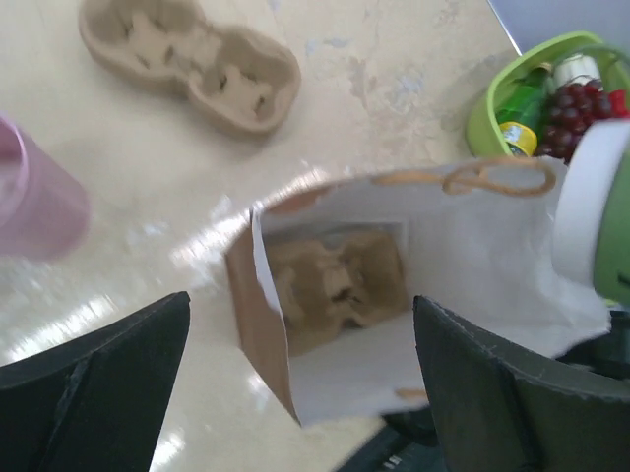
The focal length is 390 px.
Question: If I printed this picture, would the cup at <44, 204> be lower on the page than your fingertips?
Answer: no

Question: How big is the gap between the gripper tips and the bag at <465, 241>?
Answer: 25.0 centimeters

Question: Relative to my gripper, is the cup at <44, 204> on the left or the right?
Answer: left

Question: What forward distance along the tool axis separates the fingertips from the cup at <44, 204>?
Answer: 13.3 centimeters

